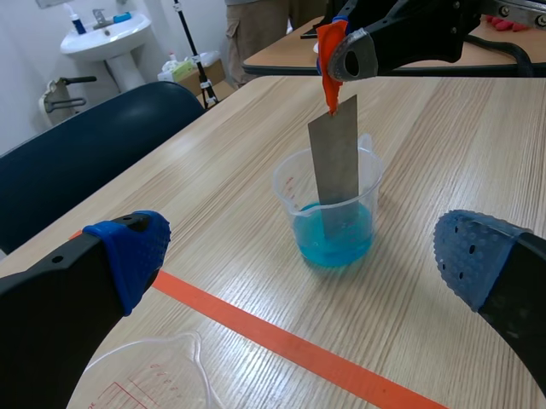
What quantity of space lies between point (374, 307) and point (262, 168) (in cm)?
26.3

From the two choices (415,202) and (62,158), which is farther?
(62,158)

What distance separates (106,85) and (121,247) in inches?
104.98

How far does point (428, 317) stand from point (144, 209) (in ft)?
1.22

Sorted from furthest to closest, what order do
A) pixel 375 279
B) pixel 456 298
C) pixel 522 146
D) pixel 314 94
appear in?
pixel 314 94 → pixel 522 146 → pixel 375 279 → pixel 456 298

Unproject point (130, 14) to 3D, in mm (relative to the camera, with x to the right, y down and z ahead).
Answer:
(-954, -1300, 2180)

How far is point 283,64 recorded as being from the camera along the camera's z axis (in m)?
0.79

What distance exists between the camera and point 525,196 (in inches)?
13.04

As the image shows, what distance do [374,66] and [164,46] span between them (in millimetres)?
2467

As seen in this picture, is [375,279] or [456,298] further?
[375,279]

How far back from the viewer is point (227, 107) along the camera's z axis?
67.4 cm

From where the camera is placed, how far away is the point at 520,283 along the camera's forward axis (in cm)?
7.4

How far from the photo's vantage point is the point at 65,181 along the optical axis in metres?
0.56

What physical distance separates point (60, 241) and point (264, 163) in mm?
296

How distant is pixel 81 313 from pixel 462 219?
3.86 inches

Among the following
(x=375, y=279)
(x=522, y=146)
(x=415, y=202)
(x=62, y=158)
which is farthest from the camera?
(x=62, y=158)

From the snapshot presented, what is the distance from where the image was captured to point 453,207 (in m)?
0.34

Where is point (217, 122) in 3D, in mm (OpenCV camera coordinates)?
(-109, -167, 629)

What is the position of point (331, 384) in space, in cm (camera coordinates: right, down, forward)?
(4.0, 12.4, 23.7)

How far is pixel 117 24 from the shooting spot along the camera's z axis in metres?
2.15

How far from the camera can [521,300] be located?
7.5 cm

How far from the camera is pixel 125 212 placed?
1.525ft

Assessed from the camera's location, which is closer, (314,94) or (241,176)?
(241,176)
